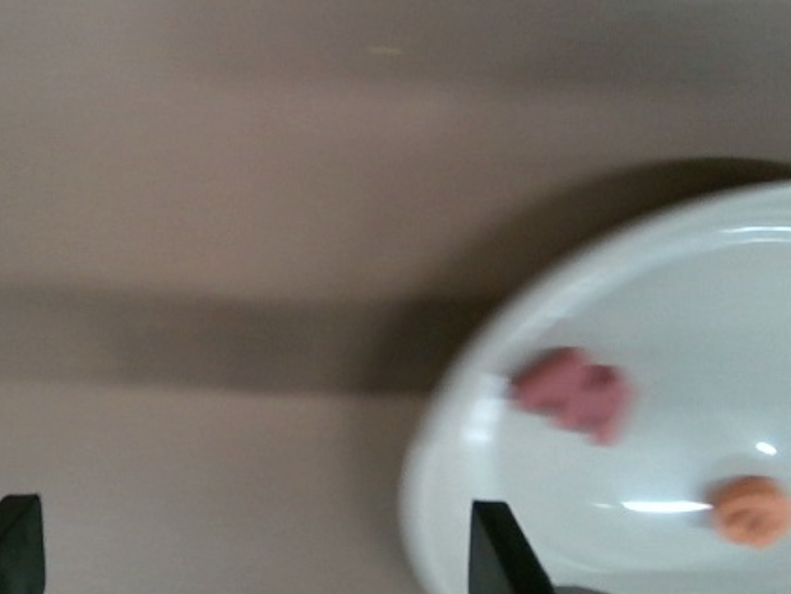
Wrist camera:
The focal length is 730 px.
Query: Quick one: fingertip distance to the beige plate located at (568,503)?
Result: 12.9 cm
